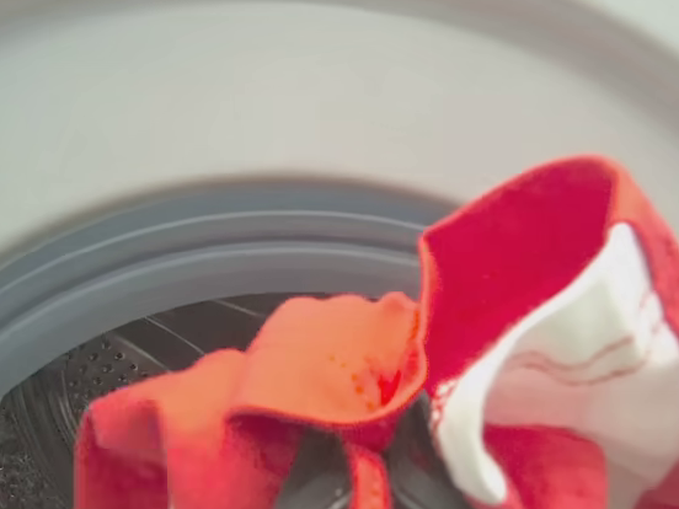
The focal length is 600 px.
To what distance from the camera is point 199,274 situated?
17.1cm

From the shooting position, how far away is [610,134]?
171 millimetres

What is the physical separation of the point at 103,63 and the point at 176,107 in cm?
2.0

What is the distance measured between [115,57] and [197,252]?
0.053 metres

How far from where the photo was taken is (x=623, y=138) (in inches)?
6.72

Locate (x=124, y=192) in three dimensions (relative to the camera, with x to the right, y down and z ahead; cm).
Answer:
(-5.7, -1.6, 16.5)

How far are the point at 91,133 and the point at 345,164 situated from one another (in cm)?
6.6

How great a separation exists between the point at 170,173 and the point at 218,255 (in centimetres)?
2.5

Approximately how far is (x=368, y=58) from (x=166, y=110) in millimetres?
55

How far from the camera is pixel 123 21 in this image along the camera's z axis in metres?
0.160

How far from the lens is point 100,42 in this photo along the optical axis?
0.160m

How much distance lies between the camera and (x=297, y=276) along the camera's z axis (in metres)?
0.175

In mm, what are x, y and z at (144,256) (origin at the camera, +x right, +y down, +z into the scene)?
(-54, 1, 171)

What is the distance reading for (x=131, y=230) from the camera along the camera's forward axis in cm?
16.8

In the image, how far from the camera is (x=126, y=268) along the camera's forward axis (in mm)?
171

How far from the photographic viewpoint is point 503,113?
0.559 ft

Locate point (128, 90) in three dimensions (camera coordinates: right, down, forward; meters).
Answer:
(-0.054, -0.042, 0.162)
